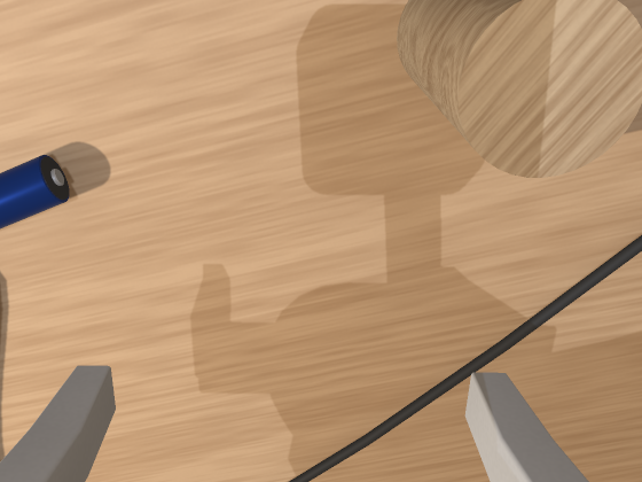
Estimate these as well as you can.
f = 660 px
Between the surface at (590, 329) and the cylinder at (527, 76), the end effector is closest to the cylinder at (527, 76).
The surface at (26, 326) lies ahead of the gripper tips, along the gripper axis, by 3.6 inches.
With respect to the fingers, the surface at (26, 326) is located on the left.
